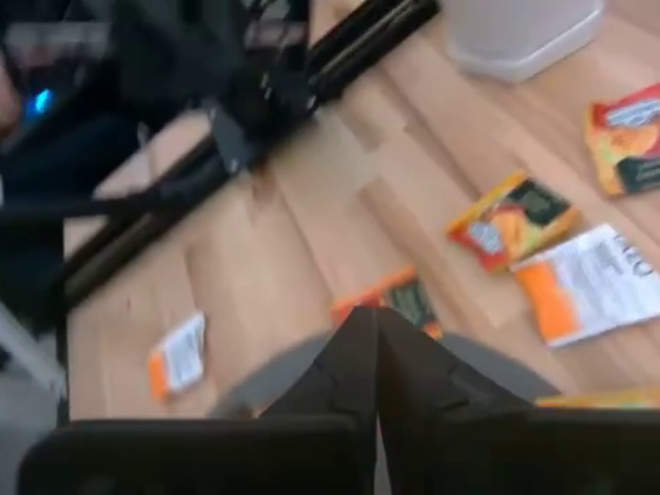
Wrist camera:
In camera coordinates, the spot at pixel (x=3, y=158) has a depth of seventy-eight centimetres.
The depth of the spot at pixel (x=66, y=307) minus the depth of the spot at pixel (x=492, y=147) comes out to twenty centimetres.
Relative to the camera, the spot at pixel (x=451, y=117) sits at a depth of forty centimetres.
